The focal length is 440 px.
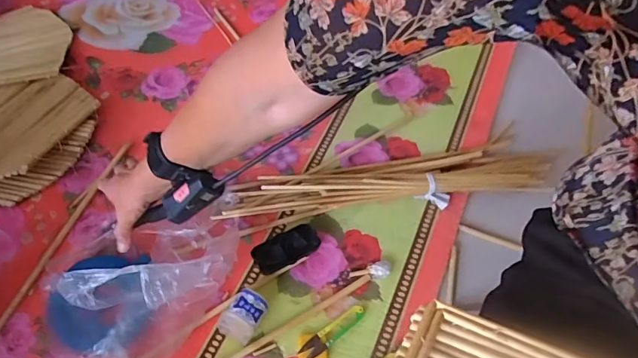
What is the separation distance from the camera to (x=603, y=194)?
0.373 meters

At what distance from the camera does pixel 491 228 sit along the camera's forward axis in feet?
2.564

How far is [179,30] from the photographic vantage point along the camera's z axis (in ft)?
3.393

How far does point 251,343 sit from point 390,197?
34.1 centimetres

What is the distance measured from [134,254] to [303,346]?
11.45 inches

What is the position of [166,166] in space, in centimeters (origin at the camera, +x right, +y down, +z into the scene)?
(-15.8, -1.3, 43.9)

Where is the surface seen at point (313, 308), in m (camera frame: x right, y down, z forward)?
(-0.010, 0.194, 0.651)

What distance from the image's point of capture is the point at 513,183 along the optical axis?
0.816 m

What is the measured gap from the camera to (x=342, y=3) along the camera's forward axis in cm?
25.8

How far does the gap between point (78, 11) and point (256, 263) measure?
829mm

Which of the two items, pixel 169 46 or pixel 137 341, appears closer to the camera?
pixel 137 341

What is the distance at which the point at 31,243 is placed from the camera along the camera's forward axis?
66.9 centimetres

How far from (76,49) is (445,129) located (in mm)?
811

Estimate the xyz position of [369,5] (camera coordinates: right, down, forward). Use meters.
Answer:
(0.025, -0.091, 0.252)

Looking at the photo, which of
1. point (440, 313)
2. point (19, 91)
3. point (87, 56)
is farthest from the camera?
point (87, 56)

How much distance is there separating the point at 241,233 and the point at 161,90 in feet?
1.285

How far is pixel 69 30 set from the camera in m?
0.976

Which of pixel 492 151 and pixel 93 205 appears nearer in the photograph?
pixel 93 205

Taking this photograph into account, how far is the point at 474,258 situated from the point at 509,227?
9.0 cm

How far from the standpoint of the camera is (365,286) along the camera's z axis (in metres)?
0.685

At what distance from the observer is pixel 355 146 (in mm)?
848

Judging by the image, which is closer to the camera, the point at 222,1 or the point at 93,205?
the point at 93,205

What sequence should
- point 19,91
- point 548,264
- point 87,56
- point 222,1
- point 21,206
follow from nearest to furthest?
point 548,264
point 21,206
point 19,91
point 87,56
point 222,1
